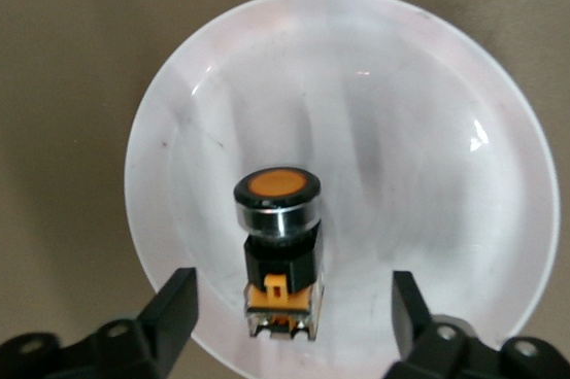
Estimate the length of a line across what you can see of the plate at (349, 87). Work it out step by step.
Physical span ≈ 18.0 cm
Opposite edges: (136, 247), (538, 122)
Span in the image = √((538 - 136)² + (247 - 122)²) = 421 px
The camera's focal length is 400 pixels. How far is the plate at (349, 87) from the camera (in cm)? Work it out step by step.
Depth = focal length · physical span / span in the image = 400 · 18.0 / 421 = 17.1 cm
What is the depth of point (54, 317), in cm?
23.4
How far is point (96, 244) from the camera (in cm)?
21.6
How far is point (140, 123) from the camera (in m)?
0.18
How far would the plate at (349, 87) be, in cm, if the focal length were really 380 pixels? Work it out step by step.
Depth = focal length · physical span / span in the image = 380 · 18.0 / 421 = 16.2 cm
